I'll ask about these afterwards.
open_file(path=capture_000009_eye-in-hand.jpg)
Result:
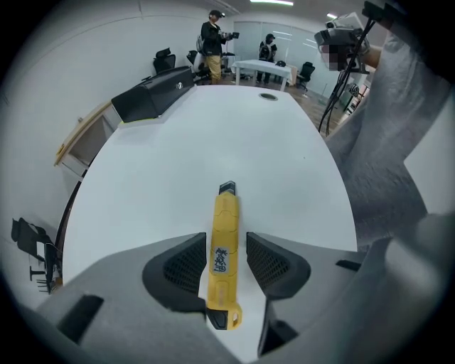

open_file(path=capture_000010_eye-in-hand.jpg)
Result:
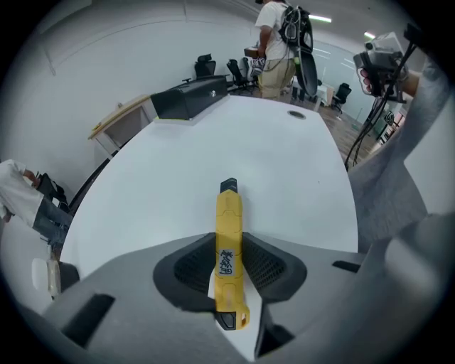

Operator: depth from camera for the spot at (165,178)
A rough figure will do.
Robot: Maybe 17 centimetres.
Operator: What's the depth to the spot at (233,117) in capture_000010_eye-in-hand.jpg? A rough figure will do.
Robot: I'd estimate 28 centimetres.
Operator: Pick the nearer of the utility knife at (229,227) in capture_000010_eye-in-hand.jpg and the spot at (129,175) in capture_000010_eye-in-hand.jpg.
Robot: Should be the utility knife at (229,227) in capture_000010_eye-in-hand.jpg.
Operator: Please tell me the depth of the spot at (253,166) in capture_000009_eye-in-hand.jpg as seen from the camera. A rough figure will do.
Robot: Somewhere near 15 centimetres.
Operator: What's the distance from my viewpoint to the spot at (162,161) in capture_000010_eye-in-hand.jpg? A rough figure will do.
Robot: Approximately 20 centimetres.
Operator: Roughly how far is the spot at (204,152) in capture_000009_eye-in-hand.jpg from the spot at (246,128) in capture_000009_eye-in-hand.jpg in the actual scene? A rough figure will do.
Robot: They're about 10 centimetres apart.
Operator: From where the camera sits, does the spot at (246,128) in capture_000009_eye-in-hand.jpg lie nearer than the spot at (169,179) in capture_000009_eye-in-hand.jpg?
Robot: No.
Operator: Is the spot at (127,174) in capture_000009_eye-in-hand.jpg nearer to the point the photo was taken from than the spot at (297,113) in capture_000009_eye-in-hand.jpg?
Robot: Yes.
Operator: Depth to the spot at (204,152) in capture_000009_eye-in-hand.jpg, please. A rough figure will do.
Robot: It's about 17 centimetres away.
